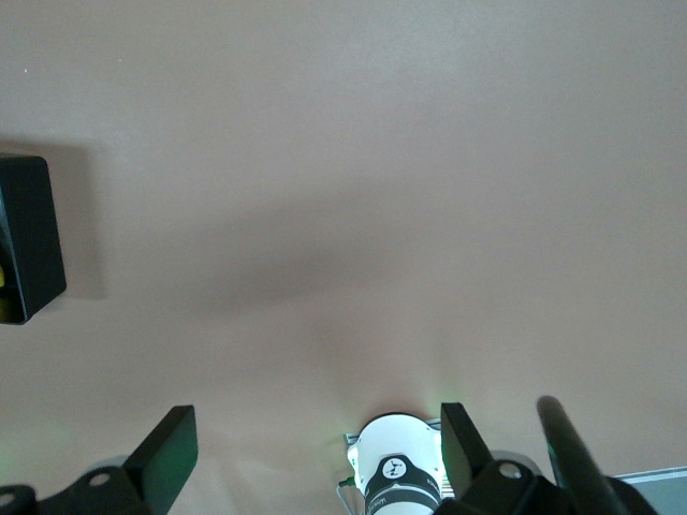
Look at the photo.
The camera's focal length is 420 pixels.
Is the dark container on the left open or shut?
Open

What's the depth of the box @ (27, 235) in this frame, in centimetres?
58.9 centimetres

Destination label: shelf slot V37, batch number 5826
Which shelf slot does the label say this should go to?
It should go to shelf slot V37.

Give me the direct distance from the spot at pixel (338, 100) to the spot at pixel (441, 205). In centimetres, please.
21.1 centimetres

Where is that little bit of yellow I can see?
Inside the black box

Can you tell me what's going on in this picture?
A camera looks over a mostly bare, greyish surface with soft shadows on it. A black box with something yellow in it sits at the left edge, and a rounded white object with a black band and a round logo is at the bottom. Dark gripper fingers reach in from the bottom edge.

Length of the straight line joining the spot at pixel (616, 129) and the box @ (27, 235), in centimetres?
84.3 centimetres

What's the distance to the spot at pixel (569, 93) from the camera position, in centimetres?
55.6 centimetres

